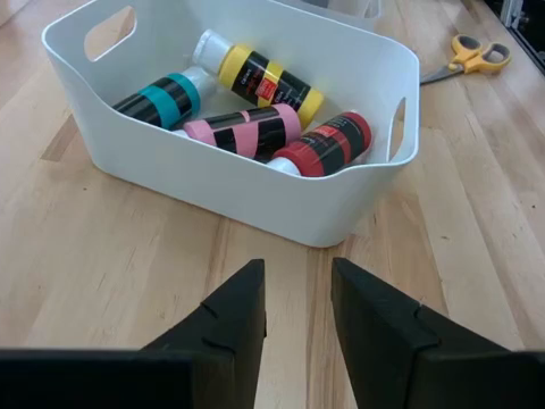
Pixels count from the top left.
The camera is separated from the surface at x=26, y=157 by 229 millimeters.
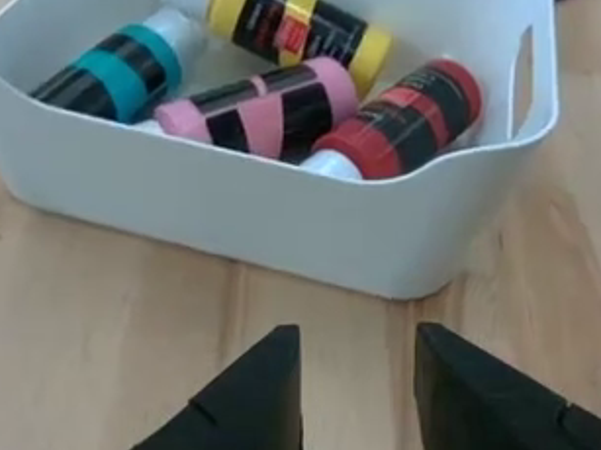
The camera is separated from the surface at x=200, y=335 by 208 millimeters.
